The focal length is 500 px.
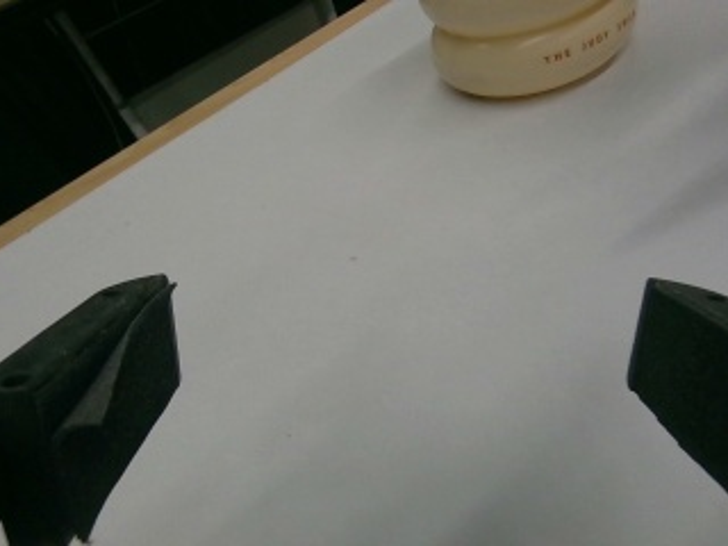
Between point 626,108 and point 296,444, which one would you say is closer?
point 296,444

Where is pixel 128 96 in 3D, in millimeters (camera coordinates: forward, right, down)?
(1446, -699, -523)

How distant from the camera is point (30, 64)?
1.321 metres

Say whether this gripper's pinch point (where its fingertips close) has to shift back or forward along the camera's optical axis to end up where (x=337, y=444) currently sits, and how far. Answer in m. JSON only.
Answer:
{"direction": "forward", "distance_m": 0.038}

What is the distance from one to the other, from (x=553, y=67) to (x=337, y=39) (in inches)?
8.56

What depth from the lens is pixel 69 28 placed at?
49.62 inches

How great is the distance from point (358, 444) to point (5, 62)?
1.563 m

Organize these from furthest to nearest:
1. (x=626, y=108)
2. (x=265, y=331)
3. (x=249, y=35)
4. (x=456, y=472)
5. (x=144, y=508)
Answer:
(x=249, y=35) > (x=626, y=108) > (x=265, y=331) > (x=144, y=508) > (x=456, y=472)

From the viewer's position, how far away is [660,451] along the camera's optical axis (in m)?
0.124

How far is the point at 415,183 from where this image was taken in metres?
0.232

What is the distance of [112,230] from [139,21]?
4.577 feet

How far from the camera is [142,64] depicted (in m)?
1.439

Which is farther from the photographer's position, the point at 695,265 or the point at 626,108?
the point at 626,108

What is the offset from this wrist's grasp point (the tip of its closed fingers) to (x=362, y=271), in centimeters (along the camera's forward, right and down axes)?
(8.8, -0.8, -0.8)

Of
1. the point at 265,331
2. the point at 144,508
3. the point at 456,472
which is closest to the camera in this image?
the point at 456,472

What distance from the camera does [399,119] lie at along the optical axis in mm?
278

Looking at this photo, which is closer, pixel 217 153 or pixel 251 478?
pixel 251 478

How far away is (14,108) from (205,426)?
147.6 centimetres

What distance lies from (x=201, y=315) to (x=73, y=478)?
0.157m

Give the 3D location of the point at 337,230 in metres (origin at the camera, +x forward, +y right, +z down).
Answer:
(0.225, -0.012, -0.019)

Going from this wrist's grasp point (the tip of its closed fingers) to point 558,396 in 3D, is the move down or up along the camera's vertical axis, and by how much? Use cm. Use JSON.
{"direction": "down", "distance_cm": 2.8}

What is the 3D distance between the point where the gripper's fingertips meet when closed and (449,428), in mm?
52

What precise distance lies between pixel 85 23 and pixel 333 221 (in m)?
1.470

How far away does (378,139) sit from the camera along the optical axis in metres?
0.269

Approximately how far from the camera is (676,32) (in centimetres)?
25.2

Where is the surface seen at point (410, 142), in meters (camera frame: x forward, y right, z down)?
(0.258, 0.024, -0.068)

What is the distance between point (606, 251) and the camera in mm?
172
